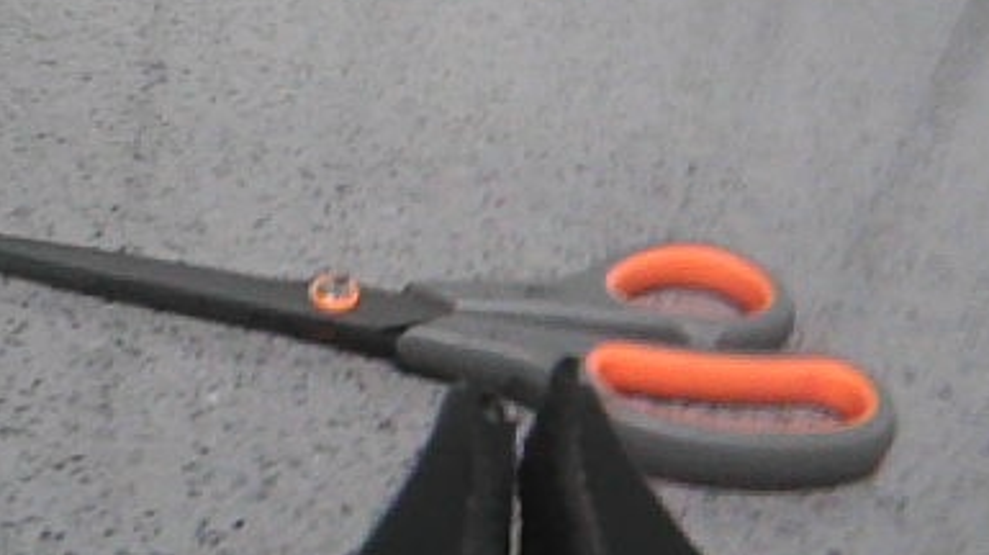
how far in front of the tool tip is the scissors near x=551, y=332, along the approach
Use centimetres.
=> 13
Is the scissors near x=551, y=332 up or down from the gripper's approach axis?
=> down
